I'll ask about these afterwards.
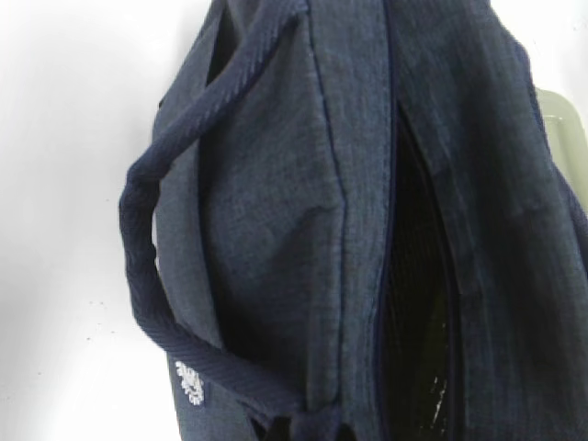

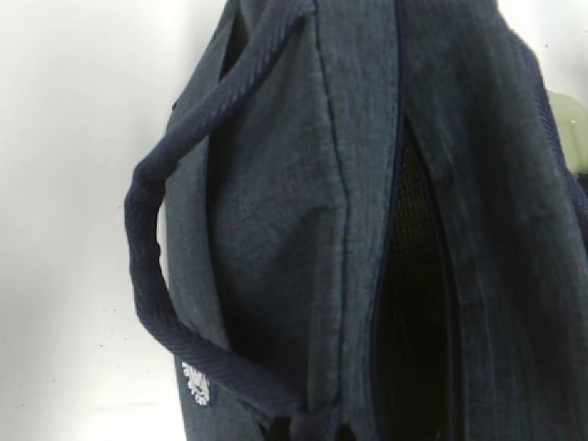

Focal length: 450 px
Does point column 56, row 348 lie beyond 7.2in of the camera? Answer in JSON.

{"value": true}

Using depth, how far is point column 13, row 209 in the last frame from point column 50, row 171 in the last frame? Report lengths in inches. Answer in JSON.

{"value_in": 1.2}

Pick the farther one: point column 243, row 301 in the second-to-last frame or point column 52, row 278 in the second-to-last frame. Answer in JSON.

{"value": "point column 52, row 278 in the second-to-last frame"}

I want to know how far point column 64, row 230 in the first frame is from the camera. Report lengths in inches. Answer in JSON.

{"value_in": 11.3}

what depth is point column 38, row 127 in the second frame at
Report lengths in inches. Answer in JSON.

{"value_in": 11.8}

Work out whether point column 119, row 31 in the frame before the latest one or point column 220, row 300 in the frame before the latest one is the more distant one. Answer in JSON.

{"value": "point column 119, row 31 in the frame before the latest one"}

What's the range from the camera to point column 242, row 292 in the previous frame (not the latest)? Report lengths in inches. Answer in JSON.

{"value_in": 5.7}

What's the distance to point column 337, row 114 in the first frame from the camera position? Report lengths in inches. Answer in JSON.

{"value_in": 4.6}

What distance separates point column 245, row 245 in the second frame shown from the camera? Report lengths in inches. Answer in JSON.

{"value_in": 5.3}

